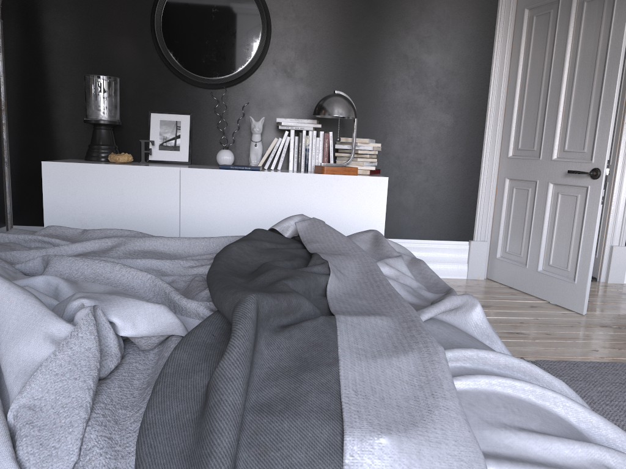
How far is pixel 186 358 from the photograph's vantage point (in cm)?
94

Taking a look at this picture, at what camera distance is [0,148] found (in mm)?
4196

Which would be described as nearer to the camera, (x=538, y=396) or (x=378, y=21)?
(x=538, y=396)

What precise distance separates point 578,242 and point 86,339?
3724 millimetres

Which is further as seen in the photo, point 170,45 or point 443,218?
point 443,218

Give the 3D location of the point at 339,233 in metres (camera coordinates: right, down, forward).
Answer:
(0.10, -0.05, 2.09)

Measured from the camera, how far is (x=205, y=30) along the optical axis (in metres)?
4.20

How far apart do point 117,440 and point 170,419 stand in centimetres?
9

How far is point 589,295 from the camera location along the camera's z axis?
4.37 m

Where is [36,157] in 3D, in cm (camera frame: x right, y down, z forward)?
(-219, -69, 429)

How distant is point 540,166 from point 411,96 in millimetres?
1161

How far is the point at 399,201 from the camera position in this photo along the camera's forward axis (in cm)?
460

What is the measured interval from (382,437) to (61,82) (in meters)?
4.29

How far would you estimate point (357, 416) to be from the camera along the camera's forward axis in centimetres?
81

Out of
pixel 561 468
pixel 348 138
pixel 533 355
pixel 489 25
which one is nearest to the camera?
pixel 561 468

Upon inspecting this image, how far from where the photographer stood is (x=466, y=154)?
15.0ft

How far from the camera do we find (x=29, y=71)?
13.7 feet

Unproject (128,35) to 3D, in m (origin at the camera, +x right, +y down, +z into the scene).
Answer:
(-1.42, -1.62, 4.18)

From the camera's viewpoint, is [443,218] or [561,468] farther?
[443,218]

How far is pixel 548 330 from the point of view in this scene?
3452mm

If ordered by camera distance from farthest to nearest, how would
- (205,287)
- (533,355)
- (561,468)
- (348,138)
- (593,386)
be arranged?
1. (348,138)
2. (533,355)
3. (593,386)
4. (205,287)
5. (561,468)

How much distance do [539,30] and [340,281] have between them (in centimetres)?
359

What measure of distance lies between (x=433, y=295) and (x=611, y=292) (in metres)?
3.45
